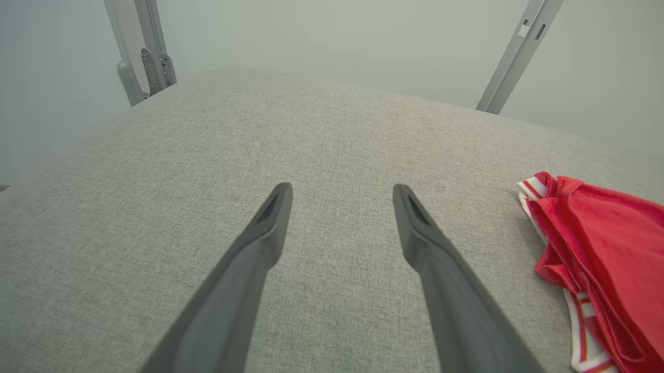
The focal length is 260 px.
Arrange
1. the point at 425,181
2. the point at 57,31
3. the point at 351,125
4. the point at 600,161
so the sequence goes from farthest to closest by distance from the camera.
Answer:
the point at 57,31
the point at 600,161
the point at 351,125
the point at 425,181

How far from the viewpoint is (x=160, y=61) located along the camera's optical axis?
0.772 meters

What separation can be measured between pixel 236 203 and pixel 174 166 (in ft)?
0.251

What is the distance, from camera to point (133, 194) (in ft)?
0.652

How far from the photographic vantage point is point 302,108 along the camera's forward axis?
1.077 ft

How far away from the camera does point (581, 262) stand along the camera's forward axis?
163 millimetres

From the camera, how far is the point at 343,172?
241 millimetres

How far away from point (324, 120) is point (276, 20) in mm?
516

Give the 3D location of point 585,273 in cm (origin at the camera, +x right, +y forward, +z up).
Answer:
(17.2, 16.1, -6.4)

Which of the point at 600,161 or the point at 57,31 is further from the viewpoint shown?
the point at 57,31

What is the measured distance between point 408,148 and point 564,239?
0.157 metres

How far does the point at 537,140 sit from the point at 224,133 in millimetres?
420

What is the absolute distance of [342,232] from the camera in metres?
0.194

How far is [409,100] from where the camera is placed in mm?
413

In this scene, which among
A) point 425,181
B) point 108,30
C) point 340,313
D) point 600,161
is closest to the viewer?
point 340,313

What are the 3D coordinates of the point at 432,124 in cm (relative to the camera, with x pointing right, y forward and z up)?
(13.7, 34.0, 7.5)

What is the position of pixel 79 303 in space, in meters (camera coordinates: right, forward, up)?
(-0.152, 0.143, -0.075)

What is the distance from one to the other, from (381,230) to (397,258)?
0.081ft

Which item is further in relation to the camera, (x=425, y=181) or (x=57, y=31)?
(x=57, y=31)

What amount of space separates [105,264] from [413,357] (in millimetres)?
203

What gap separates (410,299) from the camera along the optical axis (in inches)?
6.54

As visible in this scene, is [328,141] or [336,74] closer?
[328,141]

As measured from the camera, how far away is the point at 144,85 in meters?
0.790
